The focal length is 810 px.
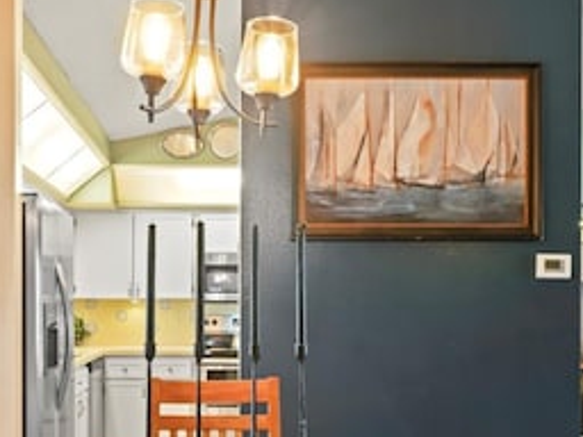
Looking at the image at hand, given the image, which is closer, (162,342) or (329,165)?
(329,165)

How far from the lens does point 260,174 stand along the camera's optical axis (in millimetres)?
3432

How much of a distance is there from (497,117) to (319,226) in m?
0.85

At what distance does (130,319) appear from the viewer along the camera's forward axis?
21.6ft

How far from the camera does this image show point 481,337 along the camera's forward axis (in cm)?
339

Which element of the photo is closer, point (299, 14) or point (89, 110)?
point (299, 14)

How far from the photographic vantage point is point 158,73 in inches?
74.4

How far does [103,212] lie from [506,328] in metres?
3.94

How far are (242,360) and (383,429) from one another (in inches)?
26.0

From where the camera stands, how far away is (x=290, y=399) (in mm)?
3311

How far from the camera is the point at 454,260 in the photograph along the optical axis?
134 inches

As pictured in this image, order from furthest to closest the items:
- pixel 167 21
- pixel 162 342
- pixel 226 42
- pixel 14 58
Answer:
pixel 162 342
pixel 226 42
pixel 14 58
pixel 167 21

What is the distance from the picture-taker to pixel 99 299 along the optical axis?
6.49 meters

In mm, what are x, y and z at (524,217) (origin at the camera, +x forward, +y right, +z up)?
(3410, 947, -6)

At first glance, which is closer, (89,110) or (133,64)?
(133,64)

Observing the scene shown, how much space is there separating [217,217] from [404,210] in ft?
11.2

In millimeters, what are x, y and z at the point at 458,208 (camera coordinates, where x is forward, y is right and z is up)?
(3404, 680, 32)

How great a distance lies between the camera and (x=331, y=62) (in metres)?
3.46

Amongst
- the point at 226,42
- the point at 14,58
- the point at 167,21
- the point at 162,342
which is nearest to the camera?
the point at 167,21

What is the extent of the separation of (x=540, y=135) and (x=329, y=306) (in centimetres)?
111

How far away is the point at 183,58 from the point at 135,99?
3.50 metres

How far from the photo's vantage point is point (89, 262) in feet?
21.1

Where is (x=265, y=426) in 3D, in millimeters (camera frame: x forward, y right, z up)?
(2303, -77, -607)
